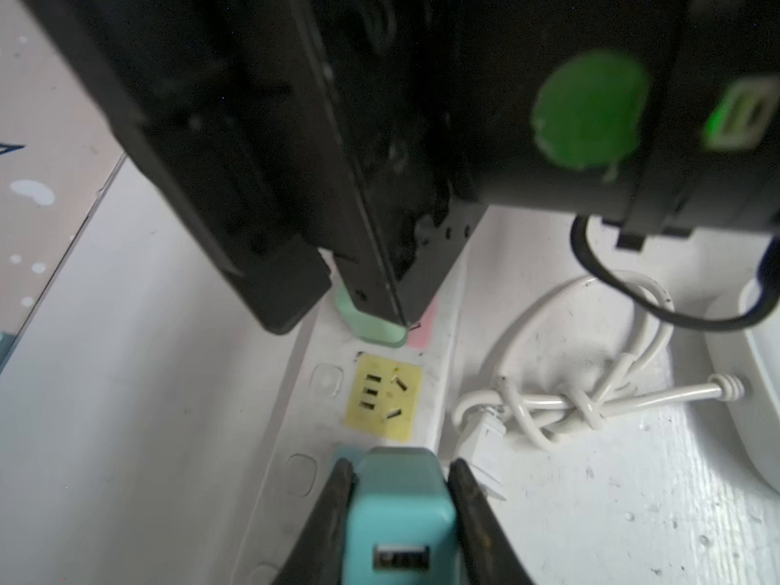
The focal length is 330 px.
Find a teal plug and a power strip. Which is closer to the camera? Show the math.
Teal plug: pixel (400, 543), depth: about 7.1 cm
Power strip: pixel (316, 431), depth: about 16.3 cm
Comparison: 7.1 < 16.3
Closer: teal plug
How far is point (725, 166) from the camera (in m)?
0.042
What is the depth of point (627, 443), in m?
0.164
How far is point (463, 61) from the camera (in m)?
0.051
